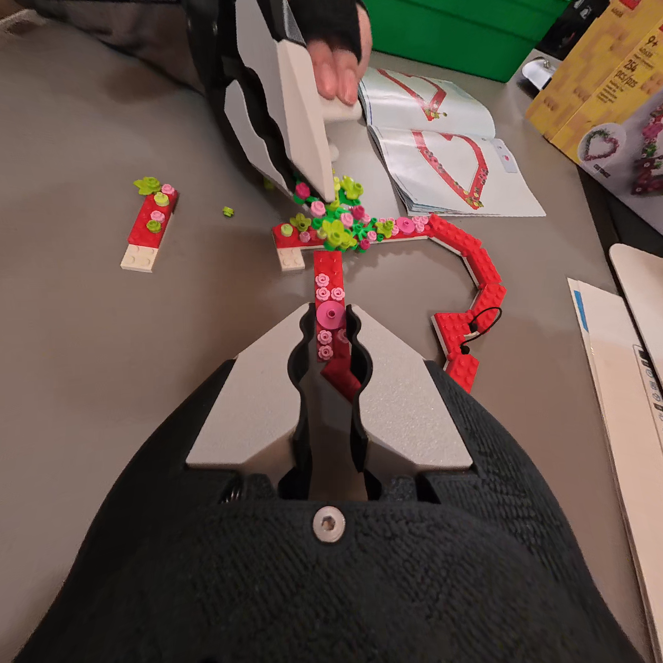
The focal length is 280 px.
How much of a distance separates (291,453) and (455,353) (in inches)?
5.51

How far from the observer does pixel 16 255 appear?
15.1 centimetres

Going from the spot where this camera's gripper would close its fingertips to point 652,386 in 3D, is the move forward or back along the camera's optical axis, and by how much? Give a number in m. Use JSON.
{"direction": "forward", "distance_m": 0.068}

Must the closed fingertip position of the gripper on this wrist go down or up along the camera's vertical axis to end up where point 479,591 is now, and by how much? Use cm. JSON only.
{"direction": "down", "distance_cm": 5.3}

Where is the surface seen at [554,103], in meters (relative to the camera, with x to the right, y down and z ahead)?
(0.287, -0.294, 0.359)

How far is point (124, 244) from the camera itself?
0.17 meters

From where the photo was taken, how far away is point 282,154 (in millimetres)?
153

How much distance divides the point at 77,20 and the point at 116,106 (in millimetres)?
103

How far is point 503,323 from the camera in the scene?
0.706ft

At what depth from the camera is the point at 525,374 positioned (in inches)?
7.82

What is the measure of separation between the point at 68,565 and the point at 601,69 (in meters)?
0.60

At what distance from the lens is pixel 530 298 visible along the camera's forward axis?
0.768 ft

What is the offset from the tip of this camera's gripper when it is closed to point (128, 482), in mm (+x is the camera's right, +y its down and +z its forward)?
(-44, 47, -93)

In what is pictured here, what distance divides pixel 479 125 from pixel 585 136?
142 mm

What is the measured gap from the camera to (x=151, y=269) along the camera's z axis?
0.17 meters

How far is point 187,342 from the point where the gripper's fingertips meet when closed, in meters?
0.08

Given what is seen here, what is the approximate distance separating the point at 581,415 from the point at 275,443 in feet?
0.75

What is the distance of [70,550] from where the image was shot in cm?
10.9

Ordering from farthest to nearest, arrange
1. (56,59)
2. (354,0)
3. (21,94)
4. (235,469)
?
(56,59), (21,94), (354,0), (235,469)

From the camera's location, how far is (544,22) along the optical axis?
1.199ft

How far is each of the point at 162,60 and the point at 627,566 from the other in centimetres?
48.4

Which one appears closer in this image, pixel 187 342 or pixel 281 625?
pixel 281 625

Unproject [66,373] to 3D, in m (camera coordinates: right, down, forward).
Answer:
(-0.127, 0.020, 0.134)

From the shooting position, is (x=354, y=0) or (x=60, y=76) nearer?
(x=354, y=0)

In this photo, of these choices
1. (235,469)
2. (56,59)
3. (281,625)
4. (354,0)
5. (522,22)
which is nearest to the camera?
(281,625)

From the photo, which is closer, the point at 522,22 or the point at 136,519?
the point at 136,519

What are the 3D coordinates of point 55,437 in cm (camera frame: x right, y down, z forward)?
(-12.1, 4.7, 12.2)
